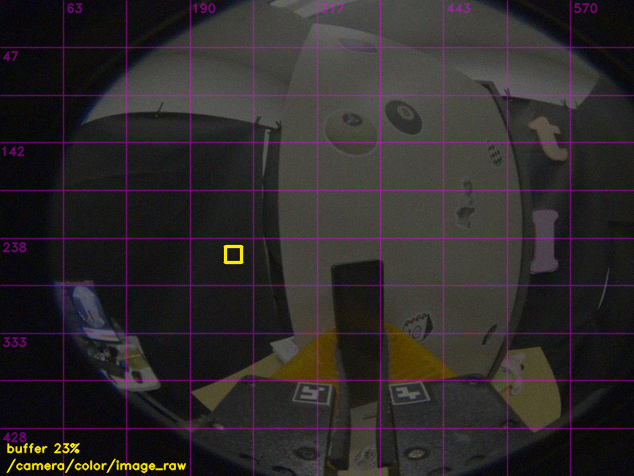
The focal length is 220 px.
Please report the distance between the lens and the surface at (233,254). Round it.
92 cm

